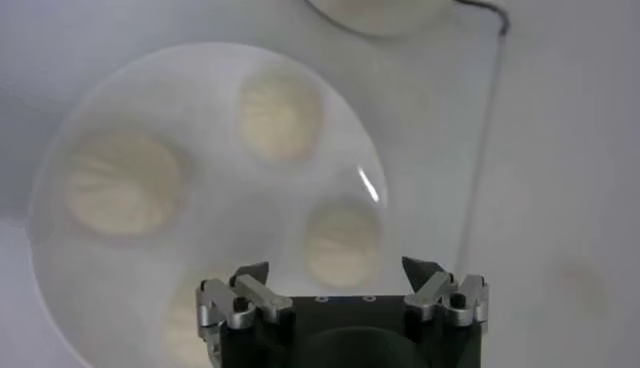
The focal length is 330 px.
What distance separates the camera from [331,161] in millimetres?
359

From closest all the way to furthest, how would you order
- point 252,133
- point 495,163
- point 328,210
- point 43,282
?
point 43,282, point 252,133, point 328,210, point 495,163

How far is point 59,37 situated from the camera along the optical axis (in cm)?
25.5

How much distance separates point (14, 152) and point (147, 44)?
13.1 cm

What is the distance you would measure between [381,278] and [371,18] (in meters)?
0.317

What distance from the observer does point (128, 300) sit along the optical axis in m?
0.268

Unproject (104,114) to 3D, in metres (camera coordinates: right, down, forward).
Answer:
(-0.170, -0.059, 0.254)

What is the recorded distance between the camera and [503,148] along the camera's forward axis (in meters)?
0.485

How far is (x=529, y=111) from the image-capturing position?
18.26 inches

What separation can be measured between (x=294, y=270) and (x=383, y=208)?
0.408 feet

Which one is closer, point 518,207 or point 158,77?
point 158,77

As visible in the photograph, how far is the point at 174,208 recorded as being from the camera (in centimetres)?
28.7

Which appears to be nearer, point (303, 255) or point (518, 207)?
point (303, 255)

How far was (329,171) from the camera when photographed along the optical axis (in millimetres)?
359

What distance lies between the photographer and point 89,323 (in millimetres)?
253

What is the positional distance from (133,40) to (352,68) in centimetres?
22.6

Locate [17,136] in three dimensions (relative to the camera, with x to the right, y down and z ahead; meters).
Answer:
(-0.225, -0.039, 0.240)

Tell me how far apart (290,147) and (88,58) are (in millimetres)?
184

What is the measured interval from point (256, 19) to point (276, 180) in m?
0.165

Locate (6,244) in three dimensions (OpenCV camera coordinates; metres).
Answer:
(-0.228, 0.039, 0.235)

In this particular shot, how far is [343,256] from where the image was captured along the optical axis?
367 millimetres

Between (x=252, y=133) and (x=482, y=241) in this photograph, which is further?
(x=482, y=241)

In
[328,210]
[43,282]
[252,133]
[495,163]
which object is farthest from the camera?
[495,163]
